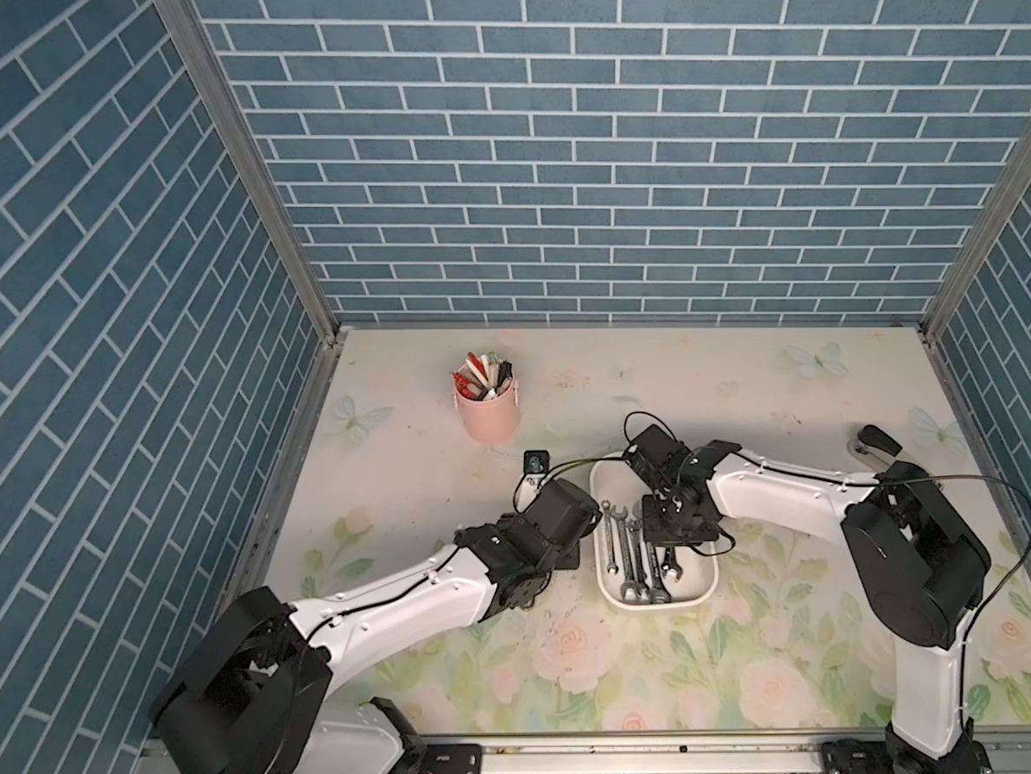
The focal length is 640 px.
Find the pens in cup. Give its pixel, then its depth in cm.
(485, 376), 103.2 cm
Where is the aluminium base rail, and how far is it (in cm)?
(660, 772), 76.6 cm
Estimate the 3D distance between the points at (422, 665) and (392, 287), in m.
0.679
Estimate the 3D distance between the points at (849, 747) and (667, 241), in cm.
79.3
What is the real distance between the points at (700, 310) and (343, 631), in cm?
92.2
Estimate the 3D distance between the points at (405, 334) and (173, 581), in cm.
56.5
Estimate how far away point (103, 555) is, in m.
0.708
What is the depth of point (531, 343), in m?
1.208
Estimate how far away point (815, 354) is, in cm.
119.6
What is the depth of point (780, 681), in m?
0.829
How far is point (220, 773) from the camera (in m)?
0.414
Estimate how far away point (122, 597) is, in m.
0.732
